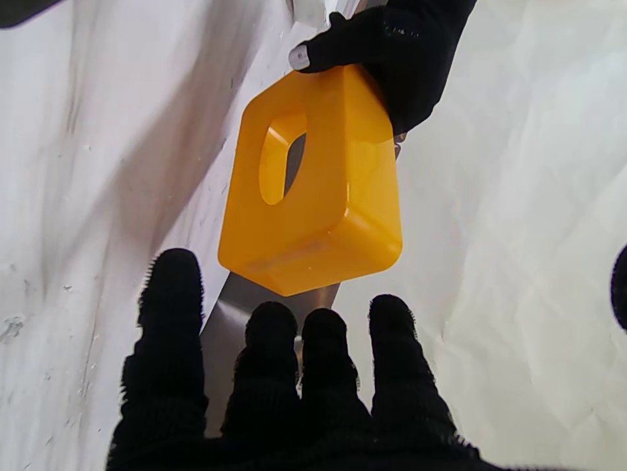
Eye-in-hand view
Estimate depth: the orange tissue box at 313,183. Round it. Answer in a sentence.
The z-distance from the camera to the orange tissue box at 313,183 is 22 centimeters.
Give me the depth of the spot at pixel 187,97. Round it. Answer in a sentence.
Judging by eye, the spot at pixel 187,97 is 27 centimeters from the camera.
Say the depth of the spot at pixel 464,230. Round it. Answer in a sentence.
The range from the camera to the spot at pixel 464,230 is 63 centimeters.
